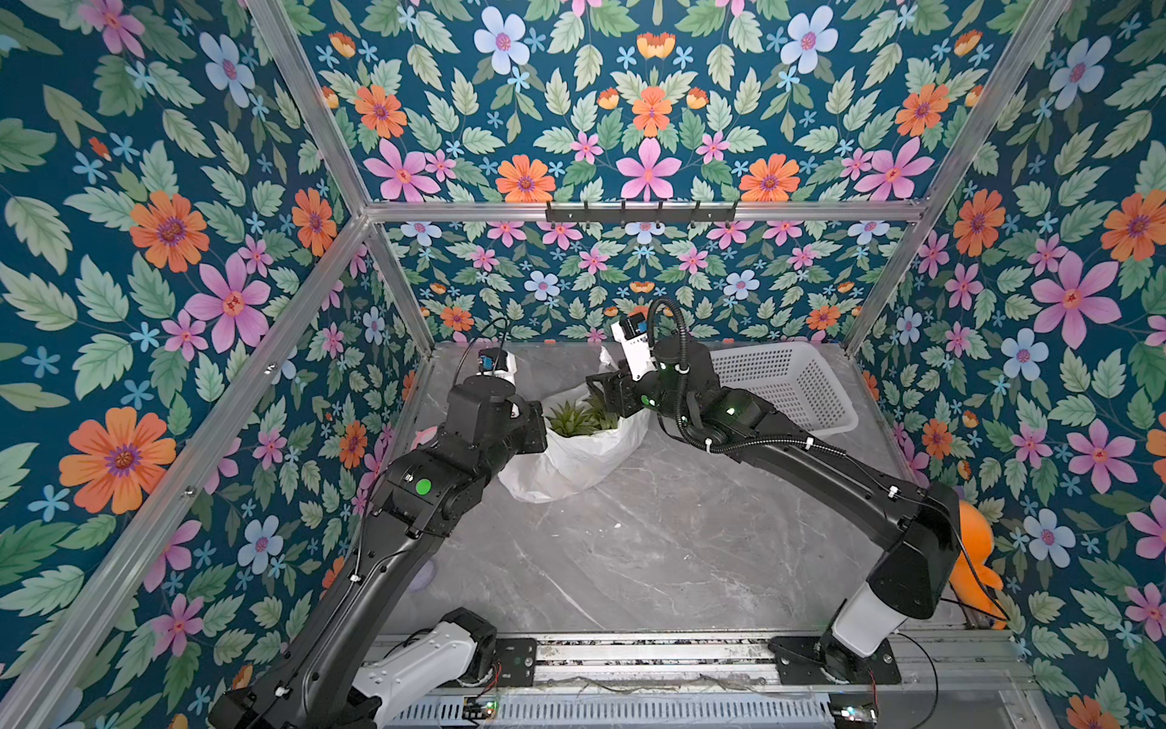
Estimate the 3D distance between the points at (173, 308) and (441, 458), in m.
0.42
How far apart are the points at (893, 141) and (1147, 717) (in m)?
0.96
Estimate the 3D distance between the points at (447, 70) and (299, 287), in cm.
45.5
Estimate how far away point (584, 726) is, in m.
0.69
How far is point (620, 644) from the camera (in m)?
0.78
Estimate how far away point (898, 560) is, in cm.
43.8
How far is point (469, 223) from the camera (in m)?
0.99
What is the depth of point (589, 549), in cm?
87.8
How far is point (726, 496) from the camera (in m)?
0.95
